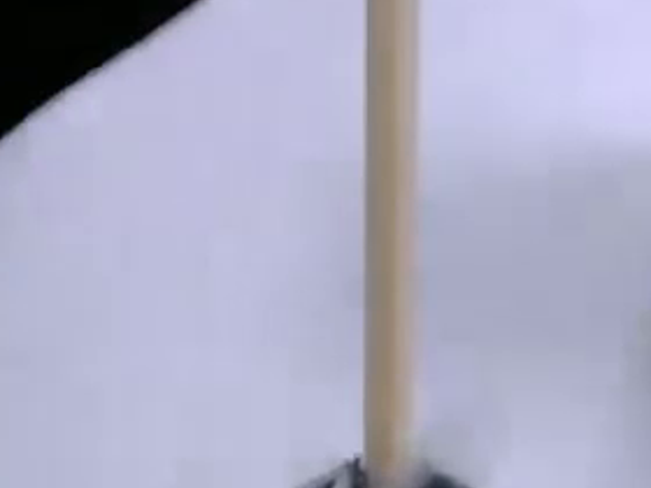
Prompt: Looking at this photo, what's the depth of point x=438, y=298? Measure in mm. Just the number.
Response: 362

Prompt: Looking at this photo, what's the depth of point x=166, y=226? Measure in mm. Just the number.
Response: 406

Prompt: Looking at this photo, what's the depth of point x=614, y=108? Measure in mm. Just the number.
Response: 369

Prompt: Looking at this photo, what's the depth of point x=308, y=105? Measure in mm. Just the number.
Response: 408

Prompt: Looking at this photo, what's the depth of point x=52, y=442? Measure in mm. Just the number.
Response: 383

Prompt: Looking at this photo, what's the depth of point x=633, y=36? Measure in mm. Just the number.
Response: 378

